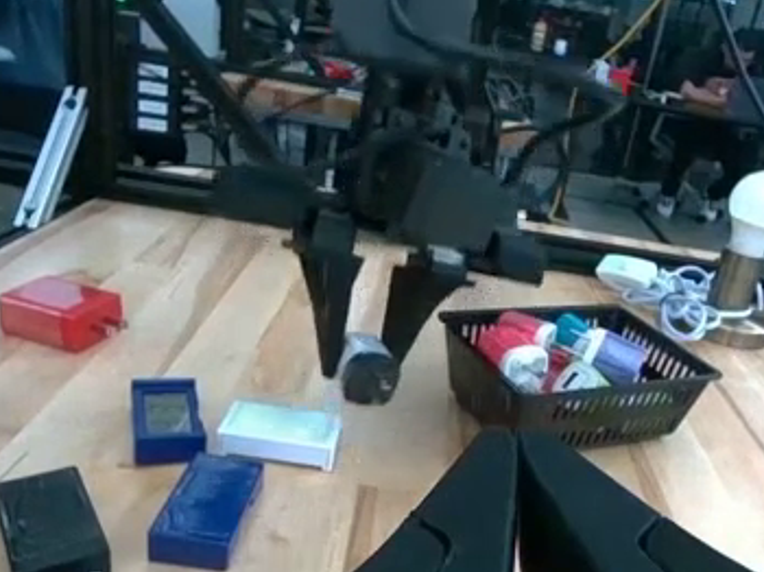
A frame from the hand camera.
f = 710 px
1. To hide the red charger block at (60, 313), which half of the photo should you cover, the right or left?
left
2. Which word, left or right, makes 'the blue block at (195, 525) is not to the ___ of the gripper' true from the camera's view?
right
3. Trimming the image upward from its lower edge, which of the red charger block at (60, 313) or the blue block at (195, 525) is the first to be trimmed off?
the blue block
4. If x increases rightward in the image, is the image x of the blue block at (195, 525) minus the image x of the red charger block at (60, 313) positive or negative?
positive
